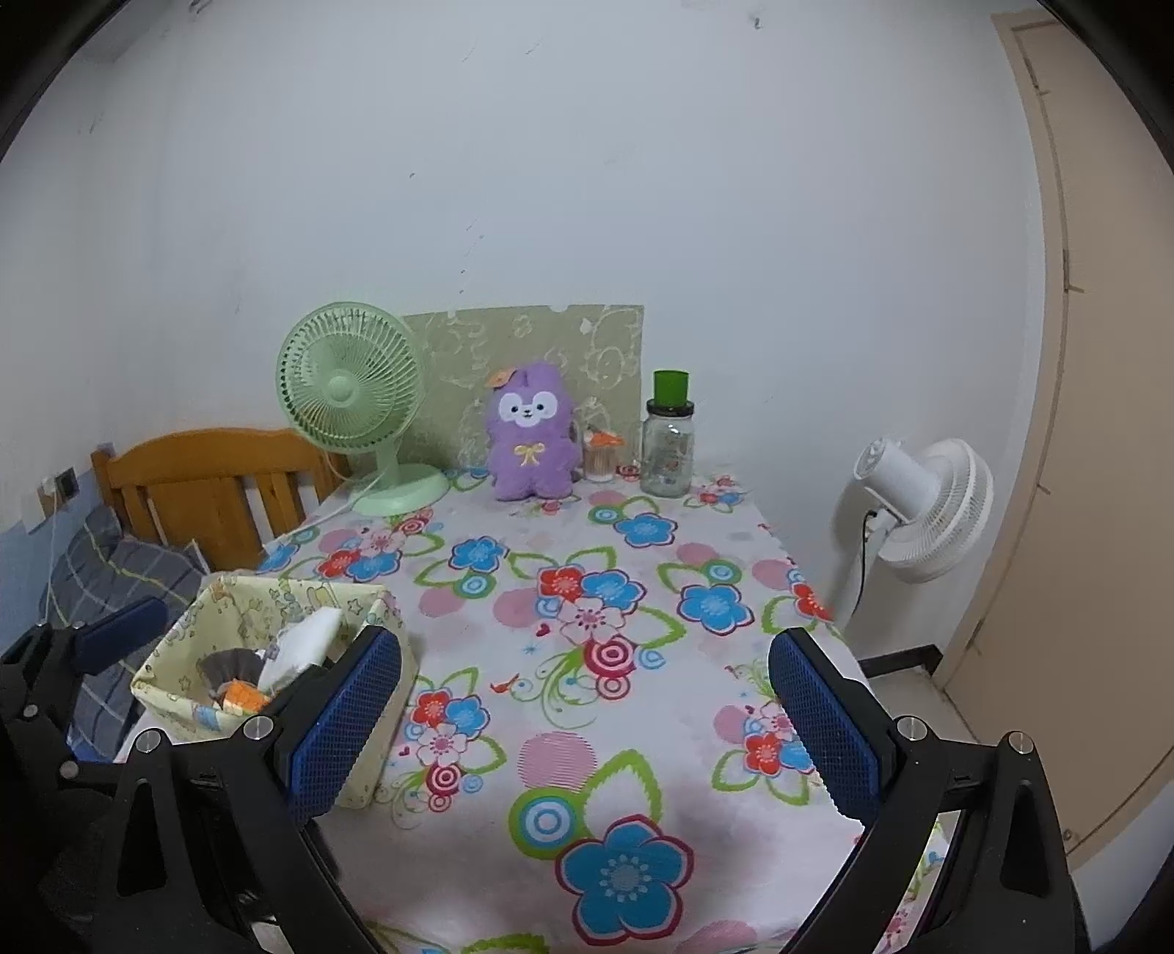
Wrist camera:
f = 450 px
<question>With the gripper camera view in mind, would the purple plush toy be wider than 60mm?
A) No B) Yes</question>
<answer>B</answer>
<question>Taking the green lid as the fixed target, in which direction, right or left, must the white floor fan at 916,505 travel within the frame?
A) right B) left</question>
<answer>B</answer>
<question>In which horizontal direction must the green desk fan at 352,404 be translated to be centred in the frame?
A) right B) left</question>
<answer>A</answer>
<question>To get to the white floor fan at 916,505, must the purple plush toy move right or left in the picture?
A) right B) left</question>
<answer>A</answer>
